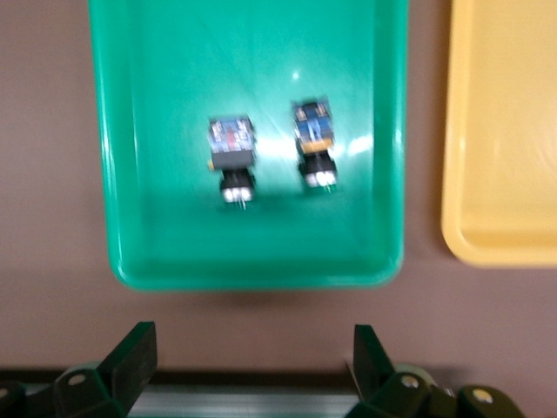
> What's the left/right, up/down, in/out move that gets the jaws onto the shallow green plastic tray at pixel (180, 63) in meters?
left by 0.075 meters / up by 0.172 meters / forward by 0.149 meters
